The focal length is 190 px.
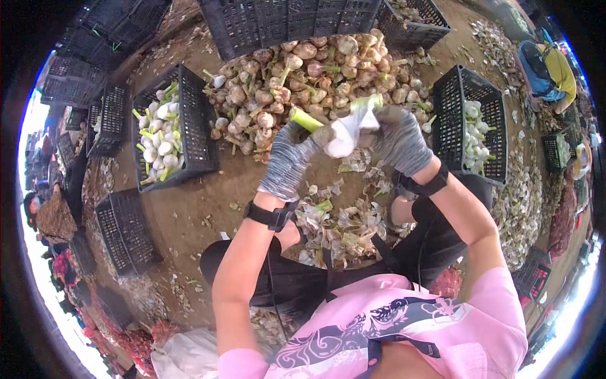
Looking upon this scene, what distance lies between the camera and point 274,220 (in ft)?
0.936

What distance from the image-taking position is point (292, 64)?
0.464m

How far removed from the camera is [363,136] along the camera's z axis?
259 mm

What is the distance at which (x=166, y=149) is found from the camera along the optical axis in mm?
527

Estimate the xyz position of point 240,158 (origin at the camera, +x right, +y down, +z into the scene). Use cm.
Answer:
(-28.9, -14.6, 75.1)

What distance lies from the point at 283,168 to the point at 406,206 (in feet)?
1.877

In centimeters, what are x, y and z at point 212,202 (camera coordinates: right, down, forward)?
(-42.6, 3.5, 75.9)

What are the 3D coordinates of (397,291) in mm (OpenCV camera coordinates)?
(159, 181, 300)

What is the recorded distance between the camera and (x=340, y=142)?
262 millimetres

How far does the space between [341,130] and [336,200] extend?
50.6 centimetres

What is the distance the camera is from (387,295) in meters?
0.294

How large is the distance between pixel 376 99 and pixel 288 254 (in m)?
0.643

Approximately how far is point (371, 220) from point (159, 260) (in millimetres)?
1209

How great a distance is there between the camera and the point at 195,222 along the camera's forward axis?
77.4 centimetres

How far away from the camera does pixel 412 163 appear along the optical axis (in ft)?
0.822

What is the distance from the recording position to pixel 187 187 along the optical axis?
29.86 inches
